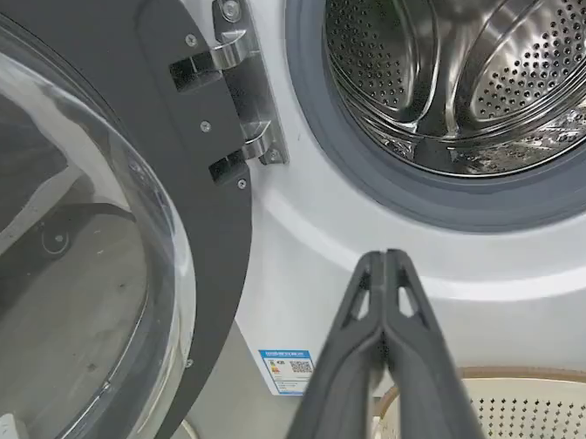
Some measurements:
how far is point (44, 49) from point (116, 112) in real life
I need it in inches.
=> 1.8 in.
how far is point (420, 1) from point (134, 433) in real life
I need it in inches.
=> 25.7 in.
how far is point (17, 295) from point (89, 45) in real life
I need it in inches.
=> 6.3 in.
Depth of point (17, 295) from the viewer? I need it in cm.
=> 29.5 cm.
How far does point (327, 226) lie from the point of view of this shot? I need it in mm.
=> 446 mm.
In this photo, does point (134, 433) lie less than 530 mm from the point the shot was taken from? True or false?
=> True.
